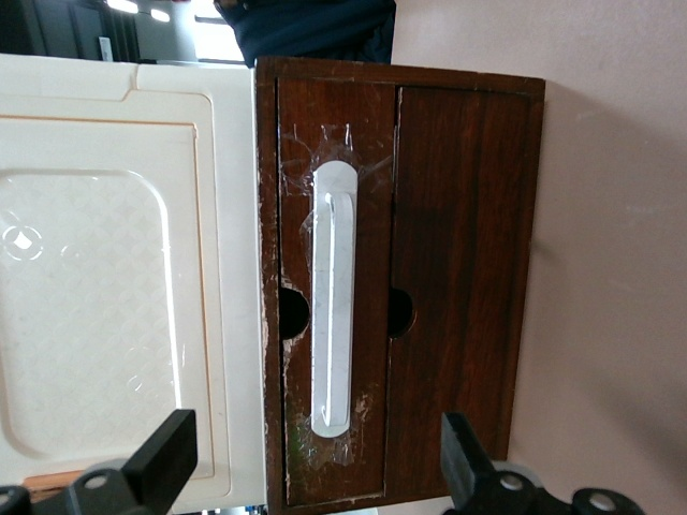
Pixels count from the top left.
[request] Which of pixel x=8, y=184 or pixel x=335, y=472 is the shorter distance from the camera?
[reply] Pixel x=8, y=184
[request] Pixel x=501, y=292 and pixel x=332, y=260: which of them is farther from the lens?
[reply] Pixel x=501, y=292
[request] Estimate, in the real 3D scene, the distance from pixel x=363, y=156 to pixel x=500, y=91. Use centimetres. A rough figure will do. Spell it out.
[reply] Eleven centimetres
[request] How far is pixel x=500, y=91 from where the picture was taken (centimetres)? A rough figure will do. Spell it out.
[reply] Thirty centimetres
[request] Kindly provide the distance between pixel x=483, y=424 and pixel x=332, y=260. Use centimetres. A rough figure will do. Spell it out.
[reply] Twenty-one centimetres
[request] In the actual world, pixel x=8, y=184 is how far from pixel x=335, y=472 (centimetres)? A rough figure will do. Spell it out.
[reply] Thirty-one centimetres
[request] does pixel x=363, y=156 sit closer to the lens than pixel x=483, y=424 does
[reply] Yes
